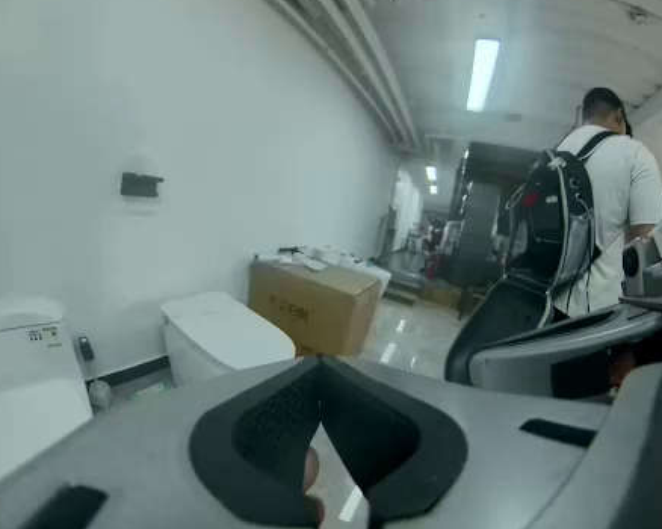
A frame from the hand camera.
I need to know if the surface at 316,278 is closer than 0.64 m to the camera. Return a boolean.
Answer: false
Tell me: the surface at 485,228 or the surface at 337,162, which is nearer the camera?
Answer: That's the surface at 337,162.
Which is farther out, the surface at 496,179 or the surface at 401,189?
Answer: The surface at 401,189, by depth.
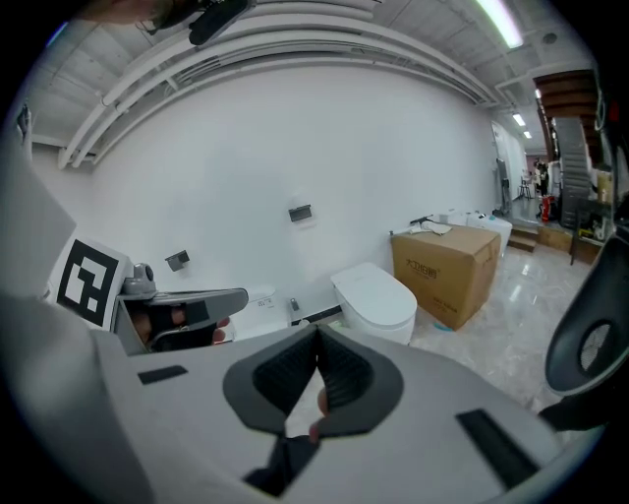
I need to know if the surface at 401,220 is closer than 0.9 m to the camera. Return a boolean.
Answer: false
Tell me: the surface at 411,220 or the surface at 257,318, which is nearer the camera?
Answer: That's the surface at 257,318.
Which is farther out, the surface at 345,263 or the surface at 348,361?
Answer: The surface at 345,263, by depth.
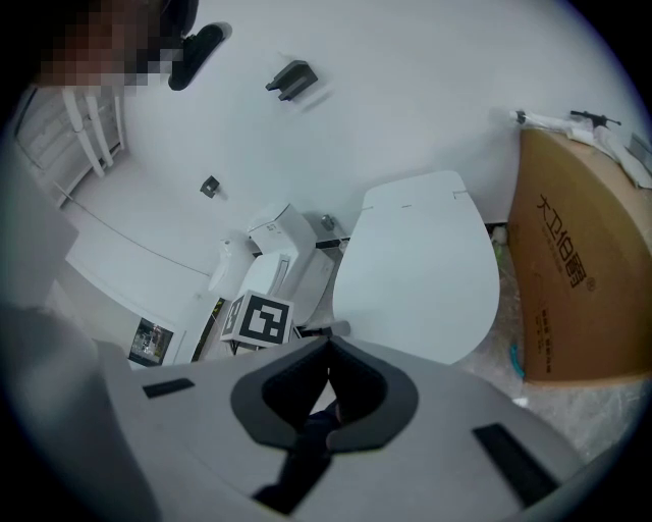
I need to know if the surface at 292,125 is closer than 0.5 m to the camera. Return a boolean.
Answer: false
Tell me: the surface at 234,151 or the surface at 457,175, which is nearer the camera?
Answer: That's the surface at 457,175.
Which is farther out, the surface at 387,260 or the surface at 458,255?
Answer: The surface at 387,260, by depth.
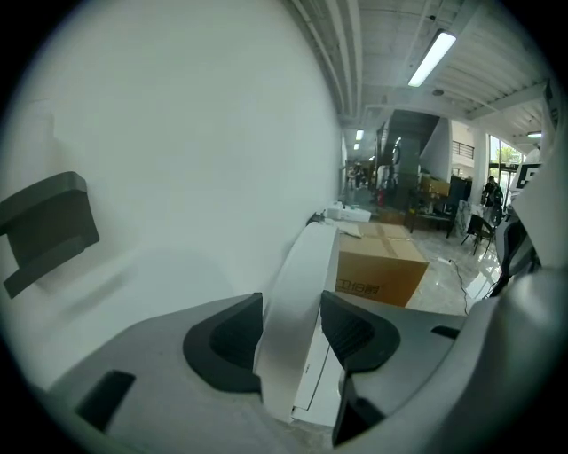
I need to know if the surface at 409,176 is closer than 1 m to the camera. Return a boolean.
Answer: false
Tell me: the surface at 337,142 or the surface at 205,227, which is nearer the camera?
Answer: That's the surface at 205,227.
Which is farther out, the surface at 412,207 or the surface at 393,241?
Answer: The surface at 412,207, by depth.
